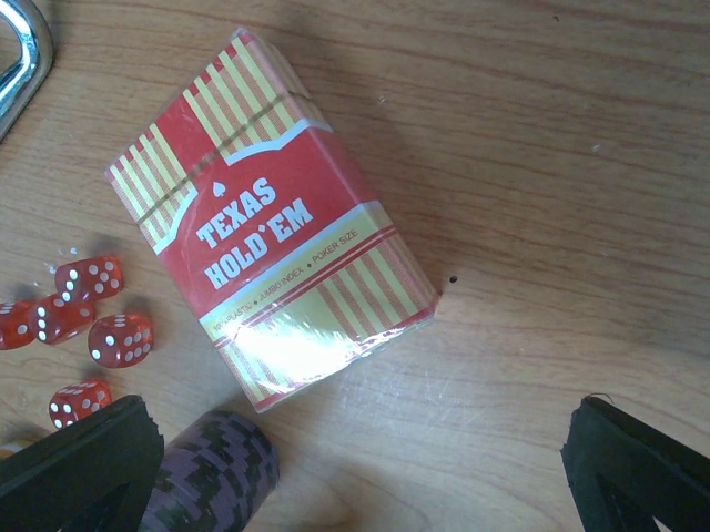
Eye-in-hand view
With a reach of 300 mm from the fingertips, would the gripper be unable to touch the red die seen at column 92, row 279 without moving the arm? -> no
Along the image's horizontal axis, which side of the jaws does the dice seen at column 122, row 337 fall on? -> left
